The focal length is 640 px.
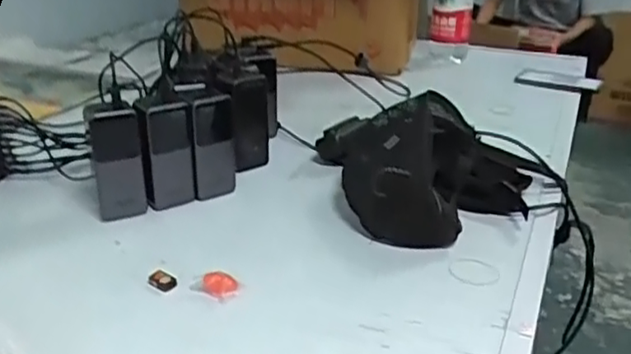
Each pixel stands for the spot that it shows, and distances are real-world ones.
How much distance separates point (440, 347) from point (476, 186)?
314 mm

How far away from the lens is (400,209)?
2.424ft

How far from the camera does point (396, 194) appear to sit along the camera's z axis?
0.736 meters

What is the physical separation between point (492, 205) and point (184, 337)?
17.68 inches

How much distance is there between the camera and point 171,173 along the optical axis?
0.766 m

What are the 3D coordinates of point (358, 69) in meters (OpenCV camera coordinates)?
(0.074, -0.184, 1.095)

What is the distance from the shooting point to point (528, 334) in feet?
1.913

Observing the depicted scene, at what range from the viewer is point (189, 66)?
2.874ft

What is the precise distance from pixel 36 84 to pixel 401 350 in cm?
92.7

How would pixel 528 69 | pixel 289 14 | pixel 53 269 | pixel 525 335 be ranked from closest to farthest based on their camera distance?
1. pixel 525 335
2. pixel 53 269
3. pixel 289 14
4. pixel 528 69

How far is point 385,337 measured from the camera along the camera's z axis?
1.886 ft

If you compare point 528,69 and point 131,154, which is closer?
point 131,154

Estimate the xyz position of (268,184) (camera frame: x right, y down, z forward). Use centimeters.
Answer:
(-6.0, 1.0, 83.2)

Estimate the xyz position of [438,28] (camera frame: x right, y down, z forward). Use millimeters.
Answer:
(296, -358, 1540)

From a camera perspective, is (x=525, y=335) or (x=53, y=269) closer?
(x=525, y=335)

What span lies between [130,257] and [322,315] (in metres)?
0.229

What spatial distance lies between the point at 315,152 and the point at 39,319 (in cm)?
47.3

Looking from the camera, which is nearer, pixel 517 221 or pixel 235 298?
pixel 235 298

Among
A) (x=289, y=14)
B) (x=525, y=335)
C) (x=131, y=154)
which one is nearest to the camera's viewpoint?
(x=525, y=335)

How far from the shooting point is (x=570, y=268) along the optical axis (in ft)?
7.100

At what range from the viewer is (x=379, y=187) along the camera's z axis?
2.473 ft

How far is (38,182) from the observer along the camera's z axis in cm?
82.1

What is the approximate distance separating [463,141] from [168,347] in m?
0.512
